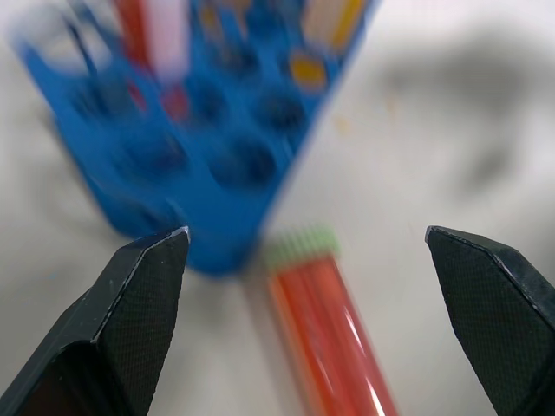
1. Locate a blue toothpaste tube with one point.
blue toothpaste tube not visible
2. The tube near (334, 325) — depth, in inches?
roughly 6.2 inches
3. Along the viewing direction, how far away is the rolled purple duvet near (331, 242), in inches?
can't see any rolled purple duvet
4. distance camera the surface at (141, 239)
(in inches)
roughly 3.2 inches
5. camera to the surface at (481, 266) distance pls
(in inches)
roughly 3.0 inches
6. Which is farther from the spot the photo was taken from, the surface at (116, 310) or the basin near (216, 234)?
basin not visible
